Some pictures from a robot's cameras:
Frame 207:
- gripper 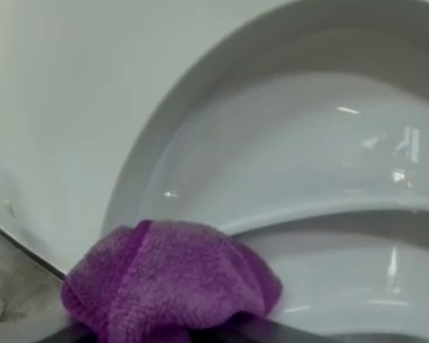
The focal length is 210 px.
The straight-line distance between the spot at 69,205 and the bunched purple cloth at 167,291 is 80.4cm.
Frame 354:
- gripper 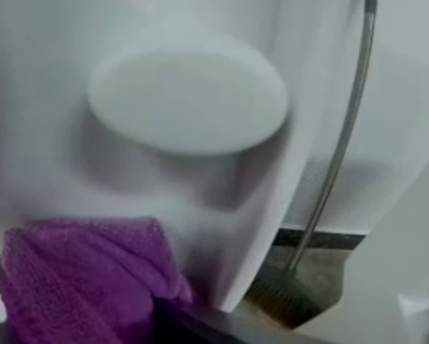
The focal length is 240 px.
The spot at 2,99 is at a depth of 10.2cm.
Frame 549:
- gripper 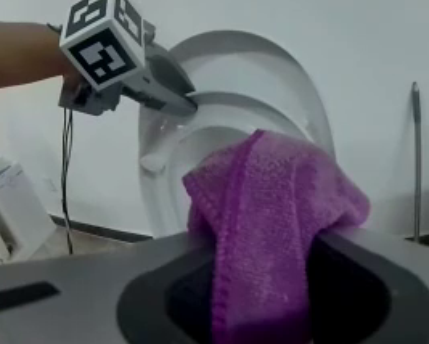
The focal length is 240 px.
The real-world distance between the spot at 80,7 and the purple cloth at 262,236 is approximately 28.2cm.
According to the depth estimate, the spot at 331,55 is 56.6cm from the camera.
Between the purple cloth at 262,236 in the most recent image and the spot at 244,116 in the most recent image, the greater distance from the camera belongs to the spot at 244,116 in the most recent image.
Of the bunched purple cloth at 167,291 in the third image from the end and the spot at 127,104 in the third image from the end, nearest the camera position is the bunched purple cloth at 167,291 in the third image from the end.
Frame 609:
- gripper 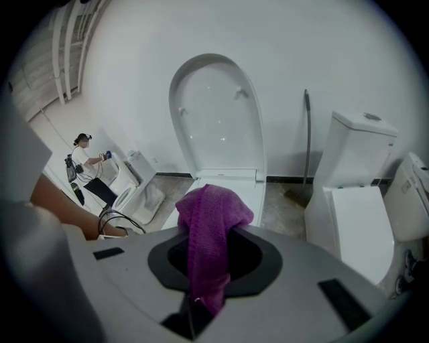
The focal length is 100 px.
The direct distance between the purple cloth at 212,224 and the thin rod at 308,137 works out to 75.8cm.
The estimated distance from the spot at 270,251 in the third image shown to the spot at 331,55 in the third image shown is 66.6cm.
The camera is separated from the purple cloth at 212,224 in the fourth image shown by 7.7cm.
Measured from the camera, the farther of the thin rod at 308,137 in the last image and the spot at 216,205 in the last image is the thin rod at 308,137 in the last image.
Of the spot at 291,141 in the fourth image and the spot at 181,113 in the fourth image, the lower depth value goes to the spot at 181,113 in the fourth image.
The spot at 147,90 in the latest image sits 68.6cm from the camera.
